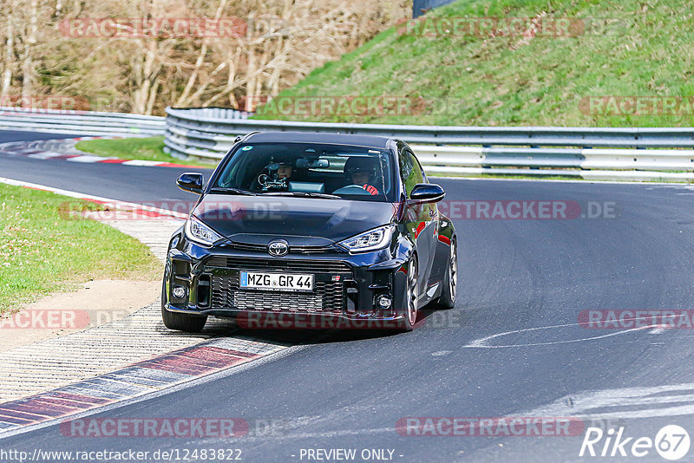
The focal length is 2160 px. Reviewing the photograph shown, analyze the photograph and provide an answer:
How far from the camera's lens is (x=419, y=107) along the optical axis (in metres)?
63.6

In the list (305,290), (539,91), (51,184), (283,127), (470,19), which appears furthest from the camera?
(470,19)

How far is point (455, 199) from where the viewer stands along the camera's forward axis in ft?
121

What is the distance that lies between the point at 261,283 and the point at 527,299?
15.4 feet

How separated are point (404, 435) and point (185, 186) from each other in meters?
7.45

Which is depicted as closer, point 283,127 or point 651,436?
point 651,436

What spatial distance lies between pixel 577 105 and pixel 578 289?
120ft

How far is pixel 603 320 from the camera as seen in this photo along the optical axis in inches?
713

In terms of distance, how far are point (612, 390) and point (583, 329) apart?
4169mm

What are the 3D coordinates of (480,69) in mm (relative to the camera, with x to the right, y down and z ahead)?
(4042, -4911, 65625)

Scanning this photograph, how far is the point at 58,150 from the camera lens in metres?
60.4

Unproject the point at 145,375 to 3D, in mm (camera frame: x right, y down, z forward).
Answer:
(-1357, 972, 14547)

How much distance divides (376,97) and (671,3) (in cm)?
943

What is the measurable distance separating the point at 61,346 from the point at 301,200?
2.44 meters

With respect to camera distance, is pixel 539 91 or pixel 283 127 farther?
pixel 539 91

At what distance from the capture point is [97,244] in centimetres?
2642

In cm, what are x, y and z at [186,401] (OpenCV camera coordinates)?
(-97, 103, 1316)

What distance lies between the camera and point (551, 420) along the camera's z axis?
38.9 ft

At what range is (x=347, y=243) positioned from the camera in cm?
1642

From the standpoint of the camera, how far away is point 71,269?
23187 millimetres

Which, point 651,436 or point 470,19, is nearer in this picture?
point 651,436

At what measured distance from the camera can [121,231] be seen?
94.8 feet

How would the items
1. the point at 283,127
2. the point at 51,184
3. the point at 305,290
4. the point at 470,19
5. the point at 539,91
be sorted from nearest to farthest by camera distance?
the point at 305,290
the point at 51,184
the point at 283,127
the point at 539,91
the point at 470,19
